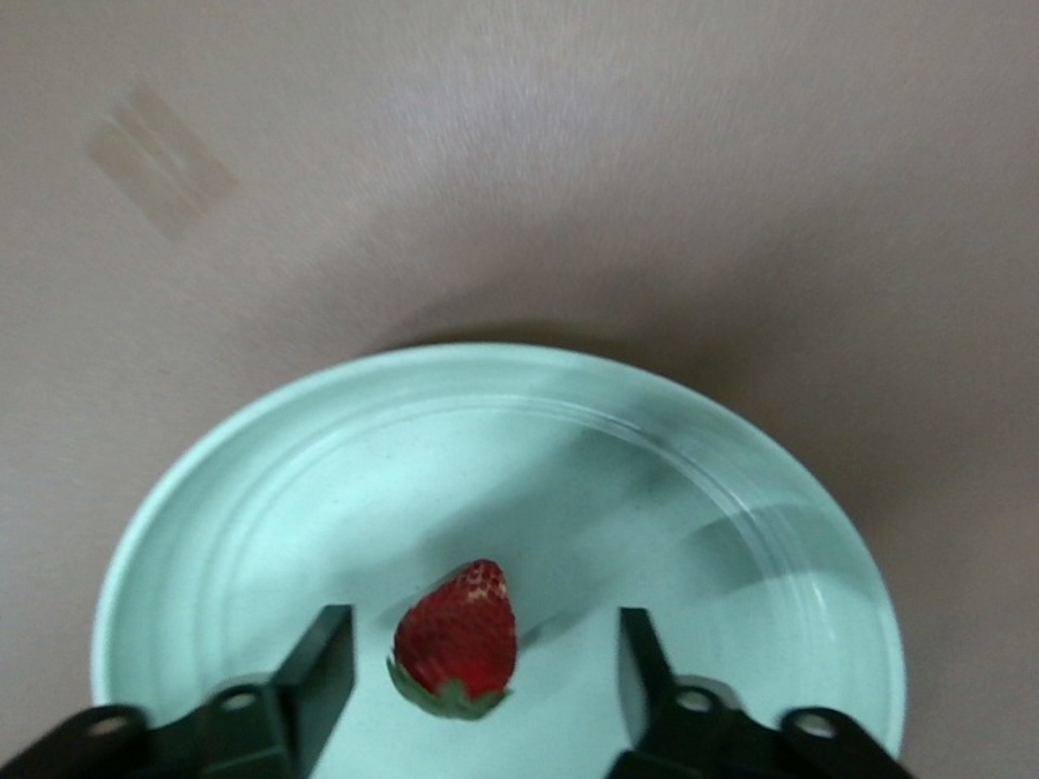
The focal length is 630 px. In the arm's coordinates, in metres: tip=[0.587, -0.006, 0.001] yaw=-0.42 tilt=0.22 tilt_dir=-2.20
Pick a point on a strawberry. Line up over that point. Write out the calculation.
Strawberry: pixel (452, 664)
Spot straight below the gripper: (485, 634)
Error right in the picture ≈ -0.005 m
Error up in the picture ≈ 0.007 m, ignoring height (the point only appears below the landing spot because of the viewpoint)
Picture right, in the arm's axes = (cos(yaw), sin(yaw)) = (cos(-0.42), sin(-0.42)) = (0.913, -0.408)
Picture up, in the arm's axes = (-sin(yaw), cos(yaw)) = (0.408, 0.913)
Move = error right × picture right + error up × picture up = -0.005 × (0.913, -0.408) + 0.007 × (0.408, 0.913) = (-0.002, 0.008) m
Target = tip + move = (0.587, -0.006) + (-0.002, 0.008) = (0.585, 0.002) m
Length of the move = √((-0.002)² + 0.008²) = 0.008 m
Already lined up (within 0.02 m)? 0.008 < 0.02, so yes
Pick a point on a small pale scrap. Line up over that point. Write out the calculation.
Small pale scrap: pixel (156, 161)
Spot straight below the gripper: (485, 634)
Error right in the picture ≈ -0.073 m
Error up in the picture ≈ 0.119 m
Picture right, in the arm's axes = (cos(yaw), sin(yaw)) = (cos(-0.42), sin(-0.42)) = (0.913, -0.408)
Picture up, in the arm's axes = (-sin(yaw), cos(yaw)) = (0.408, 0.913)
Move = error right × picture right + error up × picture up = -0.073 × (0.913, -0.408) + 0.119 × (0.408, 0.913) = (-0.018, 0.138) m
Target = tip + move = (0.587, -0.006) + (-0.018, 0.138) = (0.569, 0.132) m
Length of the move = √((-0.018)² + 0.138²) = 0.139 m
Already lined up (within 0.02 m)? 0.139 ≥ 0.02, so no
